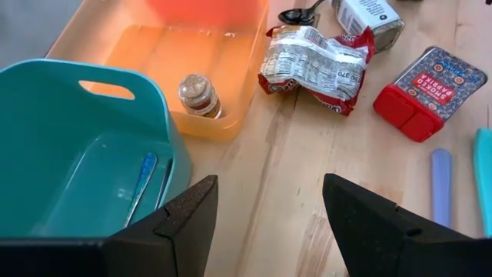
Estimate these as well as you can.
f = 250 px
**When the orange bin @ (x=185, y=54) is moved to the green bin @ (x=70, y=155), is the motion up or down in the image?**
down

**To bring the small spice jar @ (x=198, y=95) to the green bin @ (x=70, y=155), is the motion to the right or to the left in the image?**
left

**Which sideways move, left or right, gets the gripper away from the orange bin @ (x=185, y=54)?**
right

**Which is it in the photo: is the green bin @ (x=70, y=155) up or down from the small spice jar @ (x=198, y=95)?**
down

